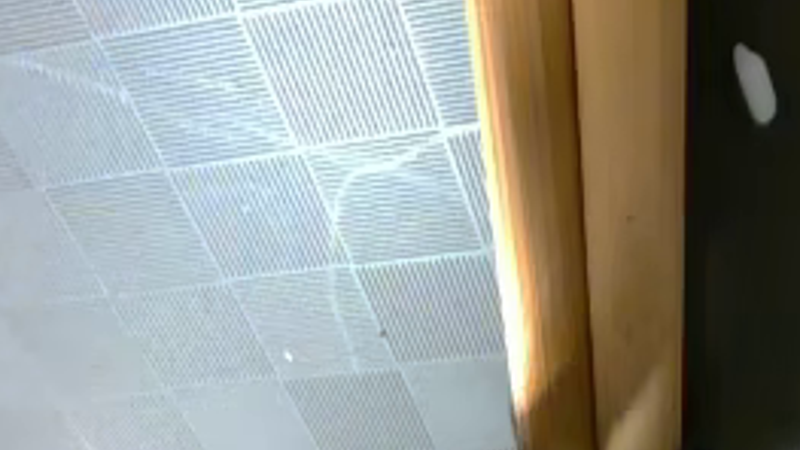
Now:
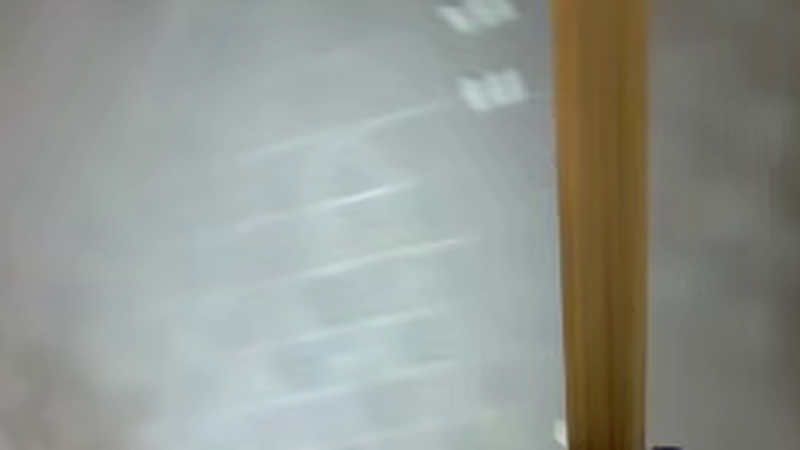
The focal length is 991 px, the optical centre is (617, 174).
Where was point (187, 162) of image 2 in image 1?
[82, 170]
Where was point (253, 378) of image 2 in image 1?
out of view
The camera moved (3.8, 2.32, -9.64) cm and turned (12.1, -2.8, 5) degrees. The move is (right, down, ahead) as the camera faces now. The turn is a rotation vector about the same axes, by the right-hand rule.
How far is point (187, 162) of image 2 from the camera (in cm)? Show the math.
Same point in image 1: (82, 170)
Lens distortion: small
Without the rotation = (82, 170) rotated by (-12.1, 2.8, -5) degrees = (141, 425)
Shift in y = 425 − 162 = 263 px
Pixels from centre = 425 − 174 = 251 px
Depth = (focal length × move down − pixels from centre × move ahead) ÷ shift = (991 × 2.32 − 251 × (-9.64)) ÷ 263 = (2299.12 − (-2419.64)) ÷ 263 = 4718.76 ÷ 263 = 17.9 cm
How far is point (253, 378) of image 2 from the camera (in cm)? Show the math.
Same point in image 1: out of view, so can't triangulate
Depth by eye ≈ 19.6 cm
